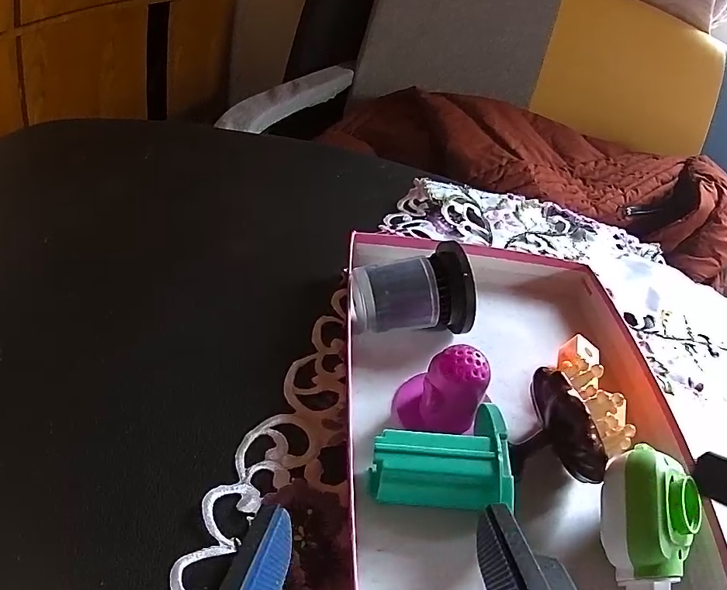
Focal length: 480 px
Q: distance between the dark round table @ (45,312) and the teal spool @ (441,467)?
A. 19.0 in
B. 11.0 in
B

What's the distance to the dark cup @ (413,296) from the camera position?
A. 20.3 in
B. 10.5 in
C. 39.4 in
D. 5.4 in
B

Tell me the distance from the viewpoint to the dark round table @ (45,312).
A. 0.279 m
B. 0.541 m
A

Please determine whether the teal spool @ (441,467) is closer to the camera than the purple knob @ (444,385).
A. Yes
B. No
A

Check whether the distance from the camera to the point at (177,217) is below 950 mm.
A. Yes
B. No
A

